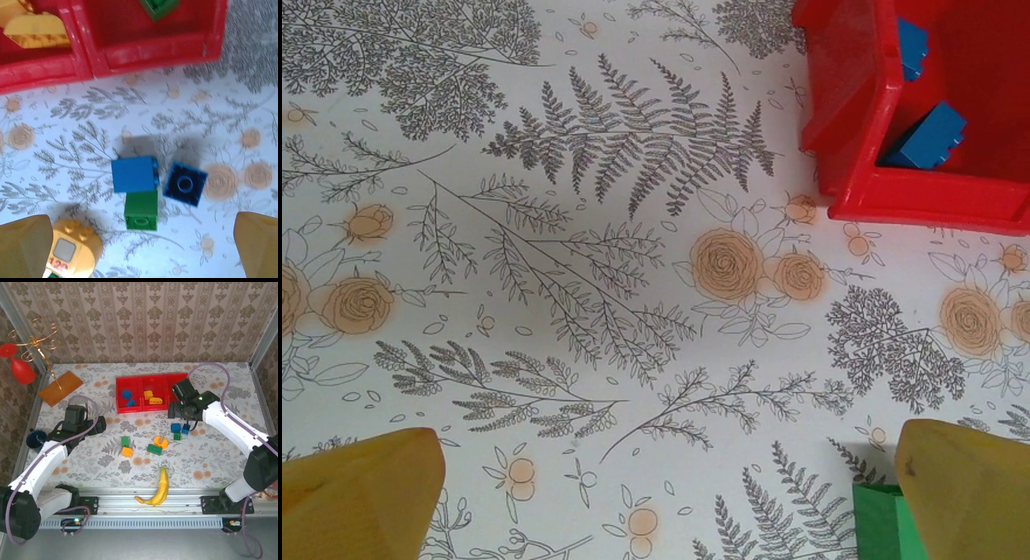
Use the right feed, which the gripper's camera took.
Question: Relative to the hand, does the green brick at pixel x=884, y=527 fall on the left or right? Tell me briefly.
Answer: The green brick at pixel x=884, y=527? right.

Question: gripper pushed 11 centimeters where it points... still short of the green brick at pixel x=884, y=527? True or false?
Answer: False.

